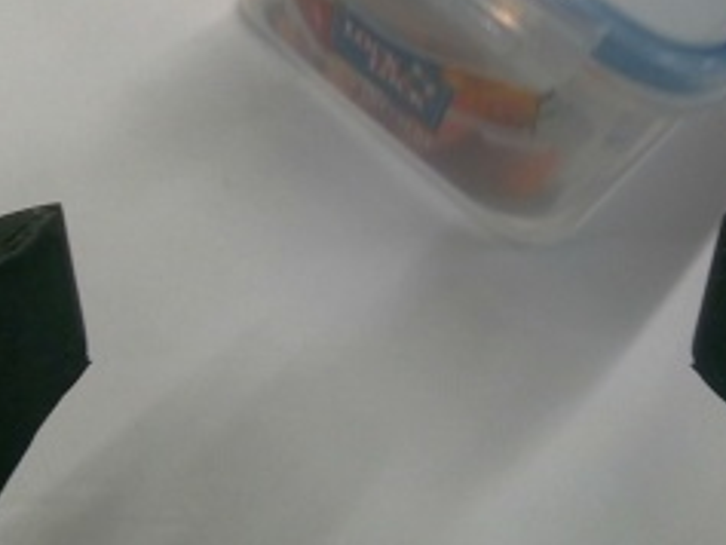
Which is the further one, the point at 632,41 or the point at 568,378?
the point at 568,378

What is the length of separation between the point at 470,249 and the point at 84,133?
96 mm

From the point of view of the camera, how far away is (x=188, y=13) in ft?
0.587

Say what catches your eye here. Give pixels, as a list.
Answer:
- container [549,53]

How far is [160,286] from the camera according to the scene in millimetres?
140

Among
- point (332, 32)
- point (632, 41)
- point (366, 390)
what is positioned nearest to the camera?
point (632, 41)

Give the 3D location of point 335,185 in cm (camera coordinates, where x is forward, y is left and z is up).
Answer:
(16.1, 0.7, 2.1)

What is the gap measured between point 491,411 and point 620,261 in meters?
0.055

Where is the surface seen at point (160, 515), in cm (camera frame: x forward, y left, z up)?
(11.9, 3.6, -4.3)

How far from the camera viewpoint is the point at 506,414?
14.2cm

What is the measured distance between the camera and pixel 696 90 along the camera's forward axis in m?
0.115

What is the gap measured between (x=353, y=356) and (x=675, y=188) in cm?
10.5

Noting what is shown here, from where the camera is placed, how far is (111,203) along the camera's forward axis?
0.481ft

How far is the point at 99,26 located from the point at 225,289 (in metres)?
0.084

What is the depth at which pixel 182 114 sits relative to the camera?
0.532 feet

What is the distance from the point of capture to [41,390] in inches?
3.23

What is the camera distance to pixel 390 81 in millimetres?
159
